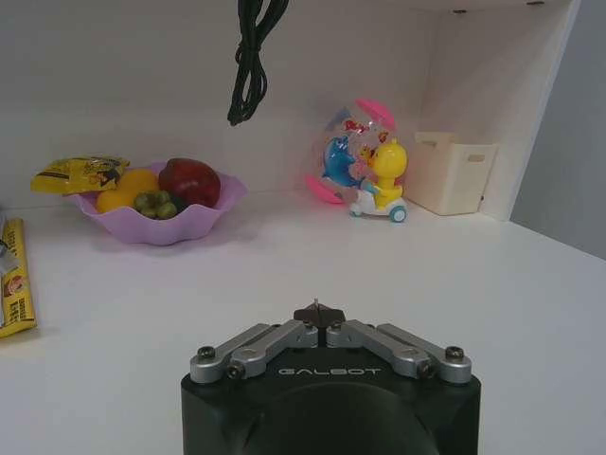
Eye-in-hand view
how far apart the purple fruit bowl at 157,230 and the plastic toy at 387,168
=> approx. 33.5 cm
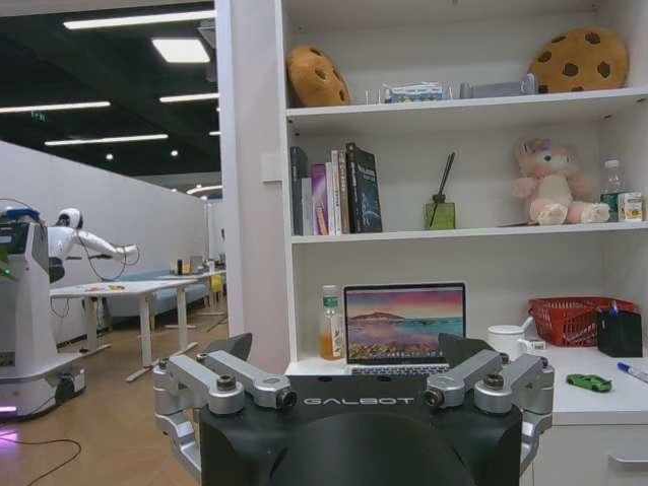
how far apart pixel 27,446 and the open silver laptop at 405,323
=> approx. 249.4 cm
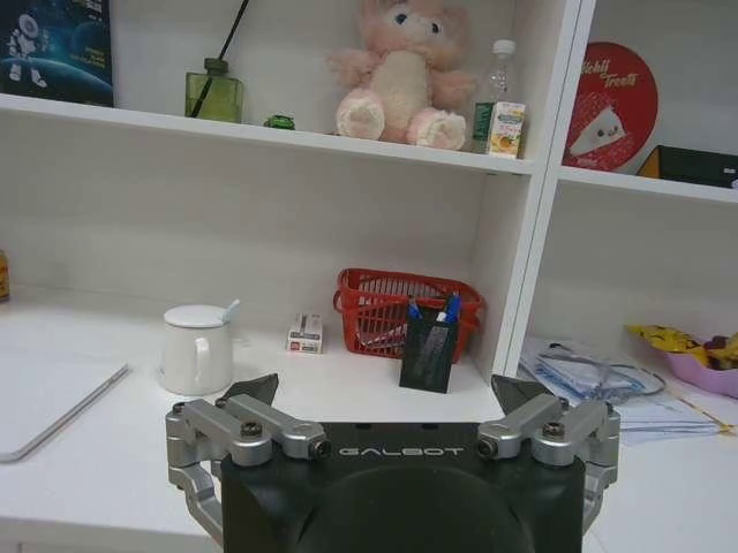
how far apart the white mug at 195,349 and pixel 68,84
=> approx. 52.1 cm
